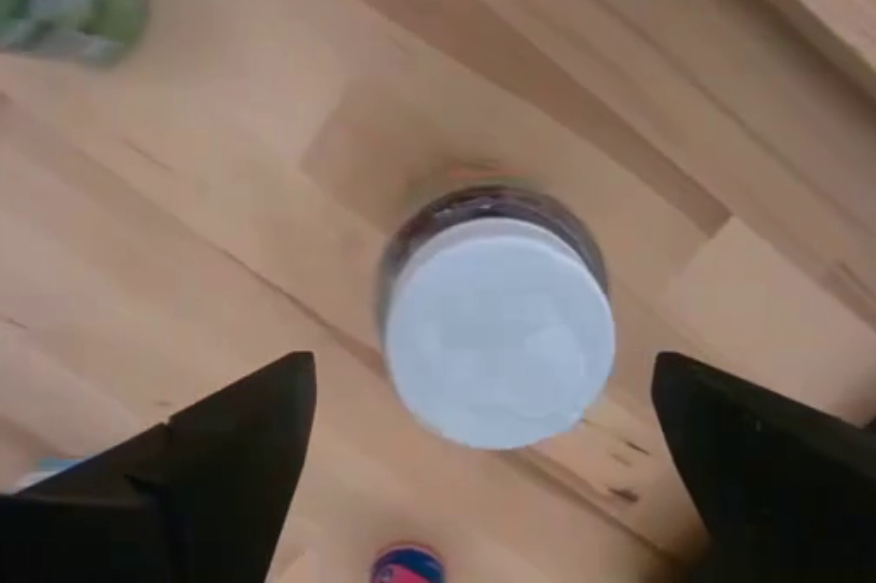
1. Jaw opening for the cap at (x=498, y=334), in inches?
Approximately 1.9 in.
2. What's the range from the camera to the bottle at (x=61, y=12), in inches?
It's roughly 6.7 in from the lens.
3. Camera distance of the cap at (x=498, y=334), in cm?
About 11.9 cm.
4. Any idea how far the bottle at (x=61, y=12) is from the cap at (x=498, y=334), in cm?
It comes to 16.7 cm.
